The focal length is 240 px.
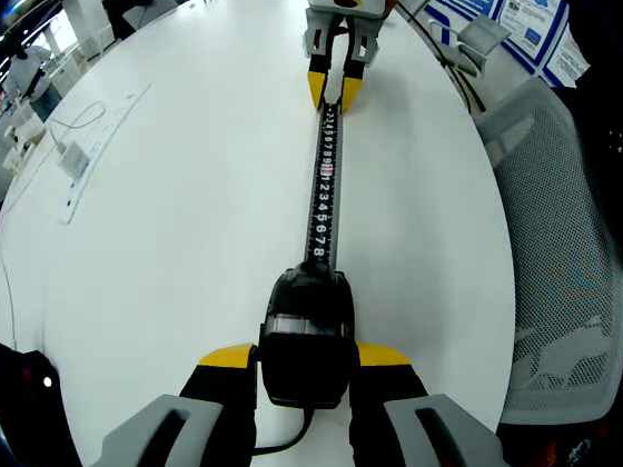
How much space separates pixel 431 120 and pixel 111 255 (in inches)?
17.58

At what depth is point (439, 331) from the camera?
0.590 feet

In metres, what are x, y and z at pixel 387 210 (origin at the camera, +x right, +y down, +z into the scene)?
(0.074, -0.022, 0.221)

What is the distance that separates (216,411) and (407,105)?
1.247 feet

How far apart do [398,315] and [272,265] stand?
11.9 centimetres

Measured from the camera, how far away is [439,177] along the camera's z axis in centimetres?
24.1

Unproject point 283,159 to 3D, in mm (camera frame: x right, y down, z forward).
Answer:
(-30, -78, 238)

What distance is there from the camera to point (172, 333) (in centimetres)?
17.0

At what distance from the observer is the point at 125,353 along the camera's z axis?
0.513 ft

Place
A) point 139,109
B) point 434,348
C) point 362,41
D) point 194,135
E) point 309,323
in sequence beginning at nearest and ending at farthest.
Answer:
point 309,323 → point 434,348 → point 362,41 → point 194,135 → point 139,109

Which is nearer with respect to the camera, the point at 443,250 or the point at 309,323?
the point at 309,323

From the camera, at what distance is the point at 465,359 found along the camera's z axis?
169 millimetres

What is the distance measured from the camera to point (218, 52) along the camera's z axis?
0.350m

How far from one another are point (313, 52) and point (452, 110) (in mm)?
245

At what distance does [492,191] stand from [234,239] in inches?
12.51

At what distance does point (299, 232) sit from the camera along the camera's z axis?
20.9cm

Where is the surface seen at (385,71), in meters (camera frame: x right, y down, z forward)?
(0.130, -0.284, 0.325)

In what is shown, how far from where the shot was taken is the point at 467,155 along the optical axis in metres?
0.260

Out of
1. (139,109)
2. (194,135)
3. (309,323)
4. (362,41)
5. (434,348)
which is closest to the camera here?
(309,323)

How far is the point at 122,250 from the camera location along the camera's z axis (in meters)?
0.195

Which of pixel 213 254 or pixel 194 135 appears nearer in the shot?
pixel 213 254

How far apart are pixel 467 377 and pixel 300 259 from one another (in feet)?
0.682

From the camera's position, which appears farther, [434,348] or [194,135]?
[194,135]
